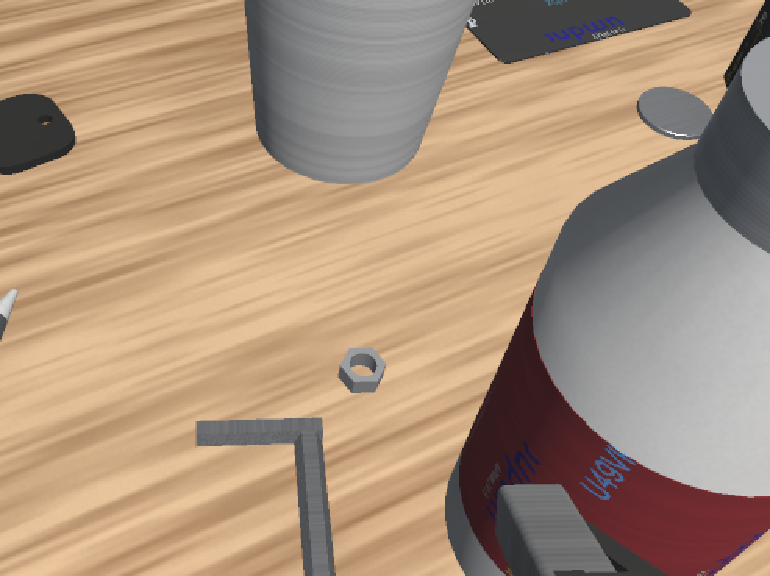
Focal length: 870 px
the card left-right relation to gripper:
right
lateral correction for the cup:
right
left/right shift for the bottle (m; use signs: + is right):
0.057
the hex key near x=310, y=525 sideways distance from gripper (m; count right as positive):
0.012
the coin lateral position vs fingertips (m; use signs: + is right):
0.131
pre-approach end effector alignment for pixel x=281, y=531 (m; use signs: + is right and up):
(0.006, -0.036)
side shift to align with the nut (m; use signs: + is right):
0.027
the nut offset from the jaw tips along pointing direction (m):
0.092
